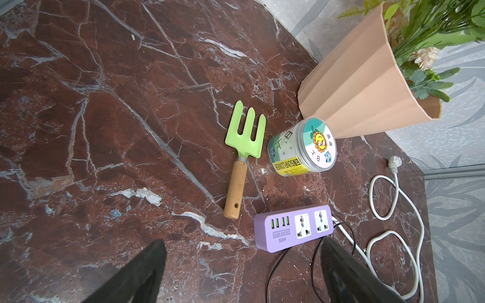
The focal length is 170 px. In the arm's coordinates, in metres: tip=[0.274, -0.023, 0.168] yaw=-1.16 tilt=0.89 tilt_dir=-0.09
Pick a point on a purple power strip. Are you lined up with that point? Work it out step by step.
Purple power strip: pixel (285, 228)
Going straight down, the gripper lands at: (181, 222)
Offset right in the image ≈ 0.154 m
Offset up in the image ≈ -0.014 m
Image right, in the arm's axes = (cos(yaw), sin(yaw)) = (cos(-1.16), sin(-1.16)) = (0.399, -0.917)
Image up, in the arm's axes = (-sin(yaw), cos(yaw)) = (0.917, 0.399)
Move = offset right × image right + offset up × image up = 0.154 × (0.399, -0.917) + (-0.014) × (0.917, 0.399) = (0.049, -0.147) m
New position = tip + move = (0.274, -0.023) + (0.049, -0.147) = (0.323, -0.170) m
Distance to move = √(0.049² + (-0.147)²) = 0.155 m
Lined up (within 0.02 m)? 0.155 ≥ 0.02, so no
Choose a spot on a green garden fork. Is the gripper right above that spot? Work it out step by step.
Green garden fork: pixel (248, 147)
Going straight down, the gripper lands at: (181, 222)
Offset right in the image ≈ 0.101 m
Offset up in the image ≈ 0.110 m
Image right, in the arm's axes = (cos(yaw), sin(yaw)) = (cos(-1.16), sin(-1.16)) = (0.399, -0.917)
Image up, in the arm's axes = (-sin(yaw), cos(yaw)) = (0.917, 0.399)
Move = offset right × image right + offset up × image up = 0.101 × (0.399, -0.917) + 0.110 × (0.917, 0.399) = (0.141, -0.049) m
New position = tip + move = (0.274, -0.023) + (0.141, -0.049) = (0.415, -0.072) m
Distance to move = √(0.141² + (-0.049)²) = 0.149 m
Lined up (within 0.02 m)? 0.149 ≥ 0.02, so no
